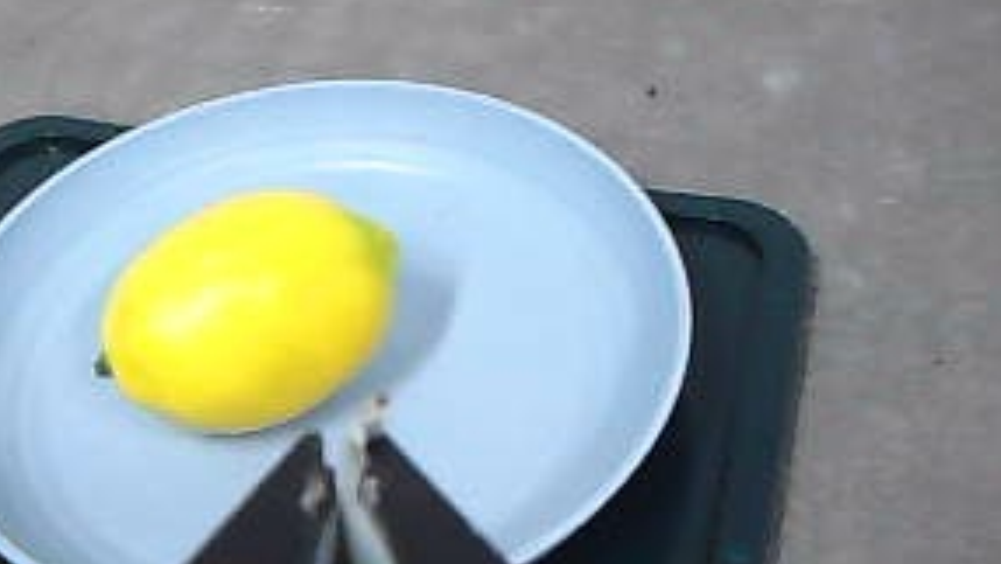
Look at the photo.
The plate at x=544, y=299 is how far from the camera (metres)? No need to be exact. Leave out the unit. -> 0.43
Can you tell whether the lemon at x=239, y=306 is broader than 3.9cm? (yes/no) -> yes
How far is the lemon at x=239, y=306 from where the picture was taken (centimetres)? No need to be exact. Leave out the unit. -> 38
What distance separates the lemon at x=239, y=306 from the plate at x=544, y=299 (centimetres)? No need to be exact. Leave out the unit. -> 9
